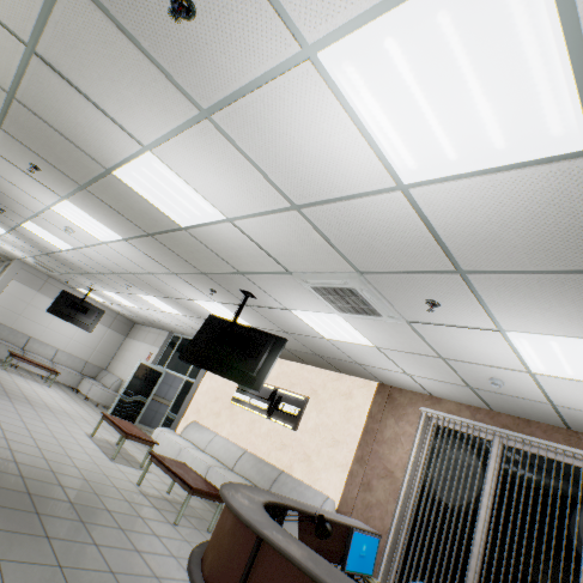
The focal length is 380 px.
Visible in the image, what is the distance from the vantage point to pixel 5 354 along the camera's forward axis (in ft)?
44.1

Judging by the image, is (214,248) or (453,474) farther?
(453,474)

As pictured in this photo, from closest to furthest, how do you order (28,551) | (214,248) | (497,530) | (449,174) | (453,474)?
(449,174) → (28,551) → (214,248) → (497,530) → (453,474)

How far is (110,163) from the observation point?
3.84 meters

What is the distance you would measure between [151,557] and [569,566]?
497cm

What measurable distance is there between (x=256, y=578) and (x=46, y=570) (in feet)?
7.68

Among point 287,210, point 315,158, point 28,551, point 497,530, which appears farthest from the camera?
point 497,530

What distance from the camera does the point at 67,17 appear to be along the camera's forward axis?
7.42ft

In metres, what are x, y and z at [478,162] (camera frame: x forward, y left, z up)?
(1.97, -1.00, 0.69)

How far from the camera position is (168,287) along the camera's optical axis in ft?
26.0

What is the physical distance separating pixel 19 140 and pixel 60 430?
242 inches

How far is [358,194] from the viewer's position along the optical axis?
2659mm

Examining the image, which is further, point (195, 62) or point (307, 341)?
point (307, 341)

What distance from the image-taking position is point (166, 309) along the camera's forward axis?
34.0 ft

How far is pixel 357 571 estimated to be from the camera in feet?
12.5

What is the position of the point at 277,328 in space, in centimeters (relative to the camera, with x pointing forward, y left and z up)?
(715, 26, -66)

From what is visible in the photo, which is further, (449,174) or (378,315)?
(378,315)

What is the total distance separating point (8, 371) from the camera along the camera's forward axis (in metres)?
12.5

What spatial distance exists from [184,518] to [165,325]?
7.94 m

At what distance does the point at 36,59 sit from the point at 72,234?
499 cm

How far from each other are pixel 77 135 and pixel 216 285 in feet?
10.2

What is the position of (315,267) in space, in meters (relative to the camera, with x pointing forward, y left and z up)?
(4.03, -0.26, 0.27)

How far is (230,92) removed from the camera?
89.2 inches
